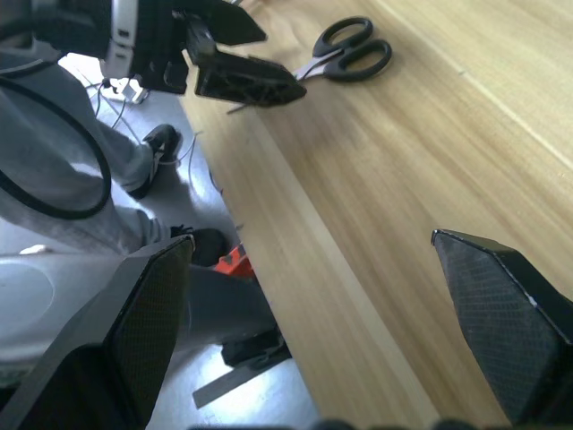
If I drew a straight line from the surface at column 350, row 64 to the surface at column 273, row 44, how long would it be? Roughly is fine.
8 centimeters

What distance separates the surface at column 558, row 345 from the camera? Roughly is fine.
6 centimeters

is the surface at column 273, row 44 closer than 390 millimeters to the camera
yes

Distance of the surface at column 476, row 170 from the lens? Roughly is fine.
21 centimeters

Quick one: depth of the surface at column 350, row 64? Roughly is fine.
27 centimeters

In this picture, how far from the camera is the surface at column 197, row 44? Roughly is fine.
19 centimeters

